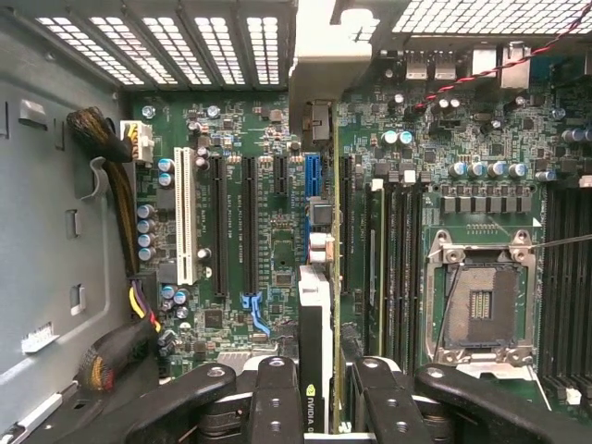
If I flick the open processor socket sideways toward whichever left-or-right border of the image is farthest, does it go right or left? left
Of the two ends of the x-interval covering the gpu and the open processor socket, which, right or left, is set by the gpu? left
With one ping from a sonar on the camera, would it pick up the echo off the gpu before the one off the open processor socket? yes
